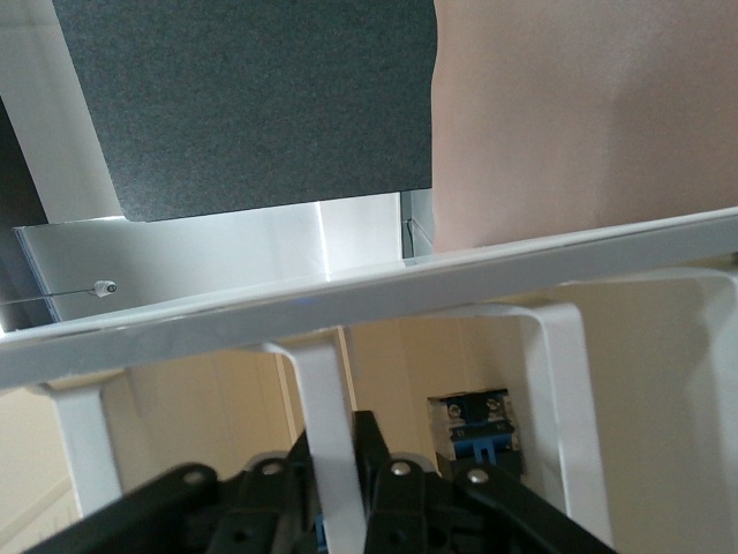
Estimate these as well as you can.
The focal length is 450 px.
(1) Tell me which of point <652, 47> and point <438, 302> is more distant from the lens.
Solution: Point <652, 47>
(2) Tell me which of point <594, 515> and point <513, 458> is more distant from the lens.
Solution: Point <513, 458>
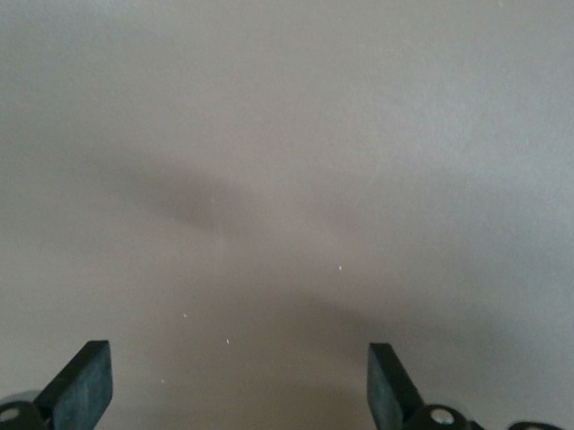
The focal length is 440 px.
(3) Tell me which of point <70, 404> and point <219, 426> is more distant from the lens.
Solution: Point <219, 426>
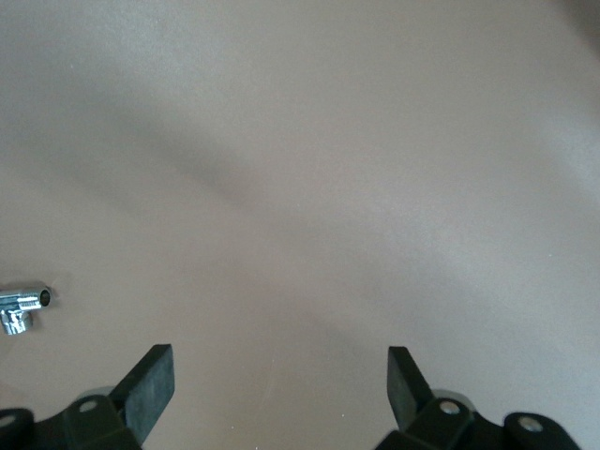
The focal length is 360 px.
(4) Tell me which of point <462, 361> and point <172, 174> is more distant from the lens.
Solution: Point <462, 361>
